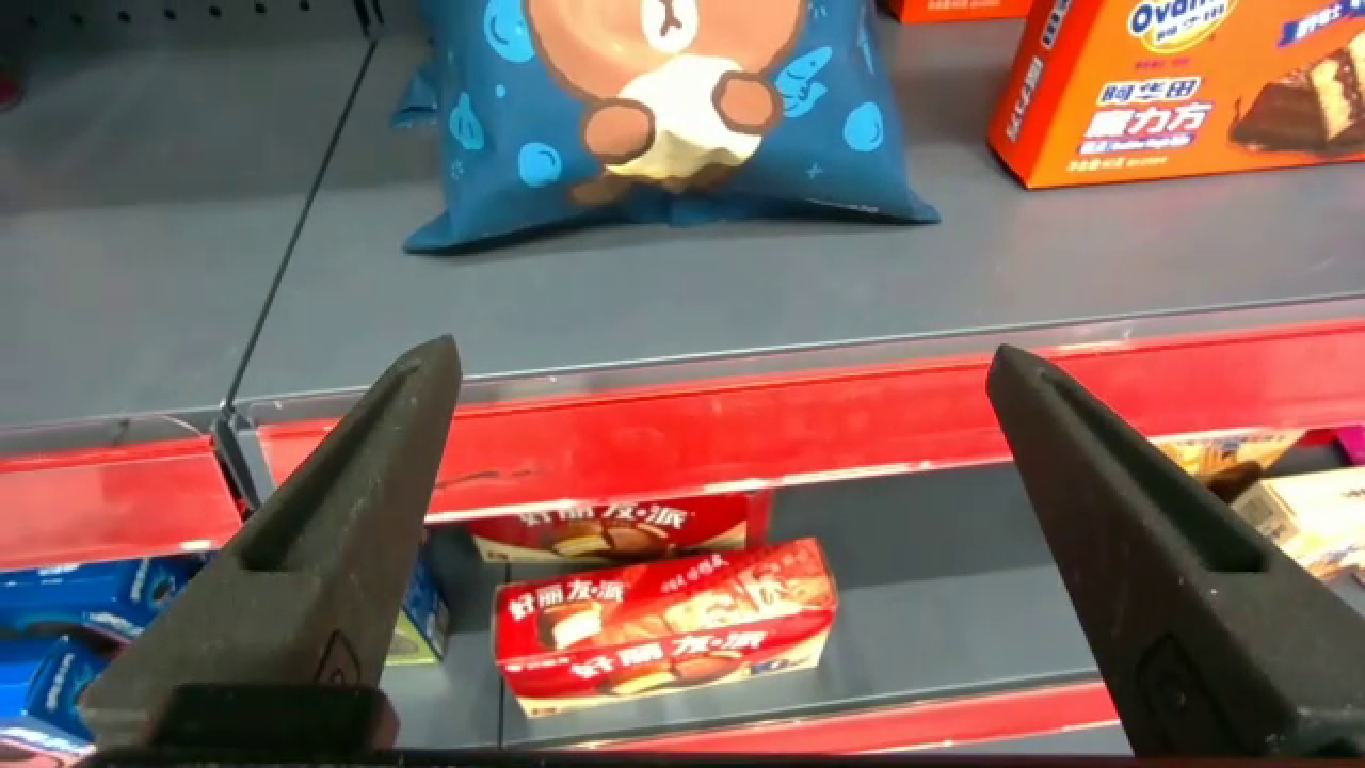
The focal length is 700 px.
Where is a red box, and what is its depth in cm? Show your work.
Position in the image: (664, 619)
Edge pixels: (494, 654), (838, 599)
Apparent size = sqrt((838 - 494)^2 + (654 - 599)^2) = 348 px
Real size: about 23.4 cm
Depth = focal length * real size / apparent size = 700 * 23.4 / 348 = 47.1 cm
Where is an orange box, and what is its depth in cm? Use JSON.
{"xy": [1195, 86], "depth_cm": 26.0}
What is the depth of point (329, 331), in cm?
24.5
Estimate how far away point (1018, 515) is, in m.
0.61
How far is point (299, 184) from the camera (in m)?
0.31
